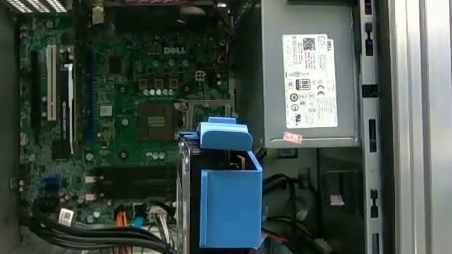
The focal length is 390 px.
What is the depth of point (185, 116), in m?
0.453
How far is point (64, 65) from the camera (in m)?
0.396
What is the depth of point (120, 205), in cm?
44.8
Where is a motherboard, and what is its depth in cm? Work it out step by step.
Location: (113, 85)
Endpoints: (20, 115), (209, 116)
Span in the image = sqrt((209 - 20)**2 + (116 - 115)**2) = 189 px
Actual span ~ 21.7 cm
Depth = focal length * actual span / span in the image = 390 * 21.7 / 189 = 44.8 cm
